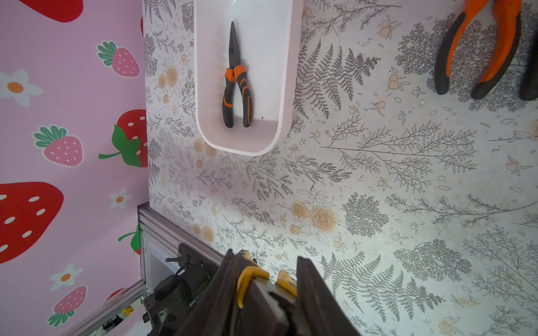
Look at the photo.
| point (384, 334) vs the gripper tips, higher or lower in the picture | lower |
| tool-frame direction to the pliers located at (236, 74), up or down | up |
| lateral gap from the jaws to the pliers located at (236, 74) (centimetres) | left by 5.1 |
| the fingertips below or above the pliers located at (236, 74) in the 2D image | below |
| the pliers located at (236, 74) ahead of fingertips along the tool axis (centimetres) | 29.2 |
